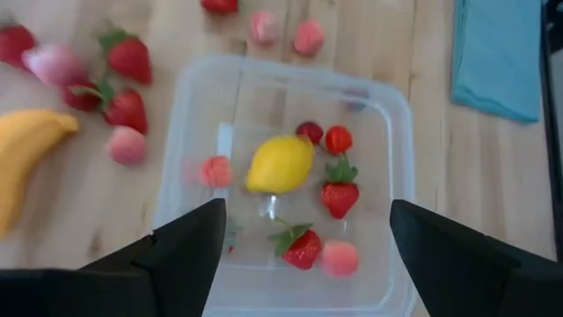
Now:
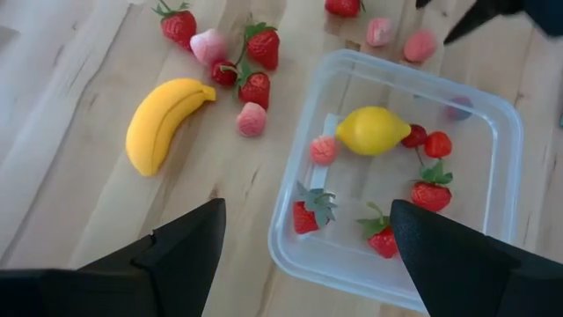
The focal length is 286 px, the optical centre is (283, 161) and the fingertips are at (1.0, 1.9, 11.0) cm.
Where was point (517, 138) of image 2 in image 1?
[407, 123]
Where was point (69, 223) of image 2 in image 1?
out of view
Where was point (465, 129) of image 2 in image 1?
[363, 118]
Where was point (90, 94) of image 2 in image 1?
out of view
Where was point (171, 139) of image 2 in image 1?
[26, 185]
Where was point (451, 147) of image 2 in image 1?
[352, 139]
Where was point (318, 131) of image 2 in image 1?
[212, 148]
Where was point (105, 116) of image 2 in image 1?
out of view
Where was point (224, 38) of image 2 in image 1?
[77, 53]
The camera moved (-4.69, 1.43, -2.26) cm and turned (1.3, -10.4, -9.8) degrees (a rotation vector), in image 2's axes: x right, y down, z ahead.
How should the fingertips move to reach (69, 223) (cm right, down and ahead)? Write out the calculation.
In image 1: out of view, so can't triangulate
Depth: about 23.8 cm
Right of the camera: about -18.1 cm
Down from the camera: about 5.2 cm
From the fingertips = (right, down, depth) - fingertips = (-18.1, 5.2, 23.8) - (1.0, 1.9, 11.0) = (-19.1, 3.3, 12.8) cm
Would the fingertips close on that exact spot? no
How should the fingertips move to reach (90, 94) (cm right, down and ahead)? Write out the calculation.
In image 1: out of view, so can't triangulate
Depth: about 26.0 cm
Right of the camera: about -17.9 cm
Down from the camera: about -6.1 cm
From the fingertips = (right, down, depth) - fingertips = (-17.9, -6.1, 26.0) - (1.0, 1.9, 11.0) = (-18.9, -8.0, 15.0) cm
Would the fingertips close on that exact spot? no
